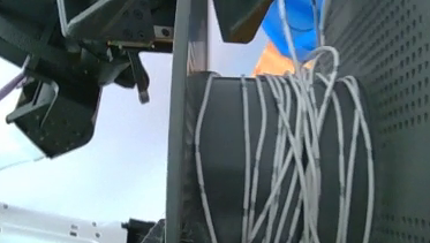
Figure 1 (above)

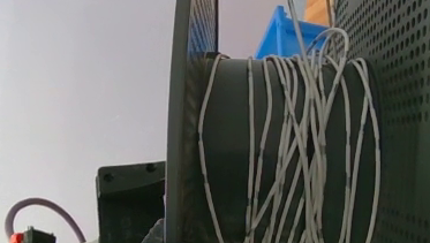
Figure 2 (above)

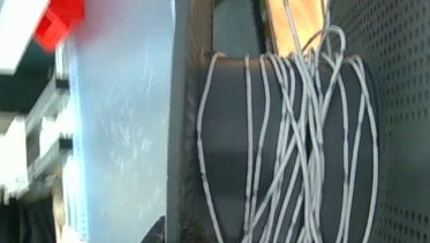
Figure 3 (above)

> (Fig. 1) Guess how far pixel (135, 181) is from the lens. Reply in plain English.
That's 950 millimetres.
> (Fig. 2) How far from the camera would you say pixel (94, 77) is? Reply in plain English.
Maybe 922 millimetres.
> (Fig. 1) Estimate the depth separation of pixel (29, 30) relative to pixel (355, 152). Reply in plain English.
226 millimetres farther.
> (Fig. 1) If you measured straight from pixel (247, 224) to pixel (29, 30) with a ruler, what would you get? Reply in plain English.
299 millimetres
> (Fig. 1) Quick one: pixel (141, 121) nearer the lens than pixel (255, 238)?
No
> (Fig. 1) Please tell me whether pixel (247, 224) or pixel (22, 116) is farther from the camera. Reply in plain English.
It's pixel (22, 116).
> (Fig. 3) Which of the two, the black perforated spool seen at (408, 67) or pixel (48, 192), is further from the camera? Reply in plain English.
That would be pixel (48, 192).
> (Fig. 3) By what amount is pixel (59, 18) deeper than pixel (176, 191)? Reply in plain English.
Roughly 705 millimetres.
